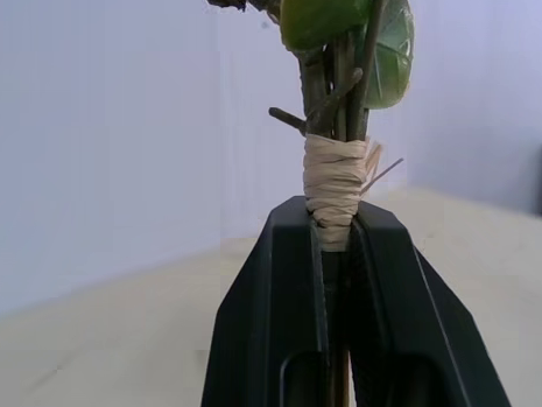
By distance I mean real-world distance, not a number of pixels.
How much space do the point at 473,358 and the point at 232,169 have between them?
58.0cm

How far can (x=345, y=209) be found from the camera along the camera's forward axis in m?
0.085

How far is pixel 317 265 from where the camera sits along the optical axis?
7.0cm

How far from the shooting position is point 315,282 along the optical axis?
0.219 ft

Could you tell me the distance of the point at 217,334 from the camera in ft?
0.214

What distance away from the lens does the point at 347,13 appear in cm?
8.0

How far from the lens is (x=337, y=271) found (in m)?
0.084

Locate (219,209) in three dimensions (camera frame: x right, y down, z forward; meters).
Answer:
(-0.070, 0.007, 0.635)

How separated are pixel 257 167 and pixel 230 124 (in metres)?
0.074

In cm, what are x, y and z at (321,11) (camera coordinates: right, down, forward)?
(0.9, -3.4, 8.0)

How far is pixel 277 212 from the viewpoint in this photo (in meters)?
0.086

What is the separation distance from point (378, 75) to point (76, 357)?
41.1 cm

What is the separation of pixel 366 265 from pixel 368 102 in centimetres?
3.3

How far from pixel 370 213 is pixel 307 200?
0.040 feet

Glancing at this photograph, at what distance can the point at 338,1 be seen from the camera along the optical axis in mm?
79

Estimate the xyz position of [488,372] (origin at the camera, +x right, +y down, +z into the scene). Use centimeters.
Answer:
(2.9, 2.2, 6.0)

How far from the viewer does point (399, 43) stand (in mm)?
86
